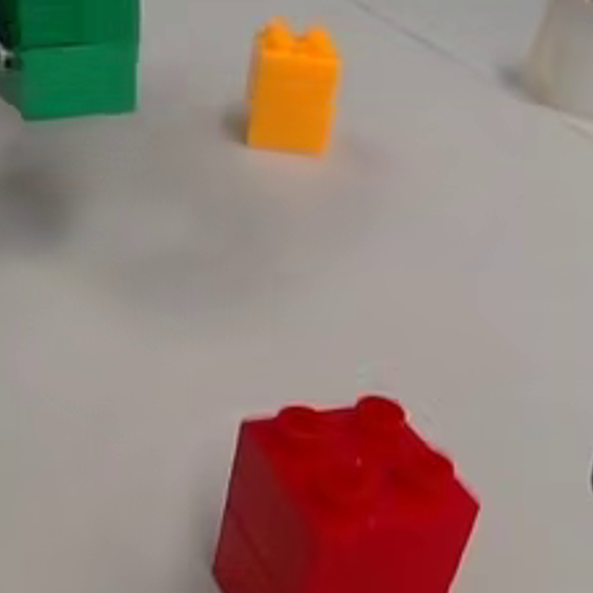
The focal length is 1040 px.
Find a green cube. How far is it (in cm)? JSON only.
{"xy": [69, 82], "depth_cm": 27.7}
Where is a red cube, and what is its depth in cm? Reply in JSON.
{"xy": [350, 518], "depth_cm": 16.3}
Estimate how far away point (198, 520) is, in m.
0.217
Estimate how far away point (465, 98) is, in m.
0.492
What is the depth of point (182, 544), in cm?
21.0
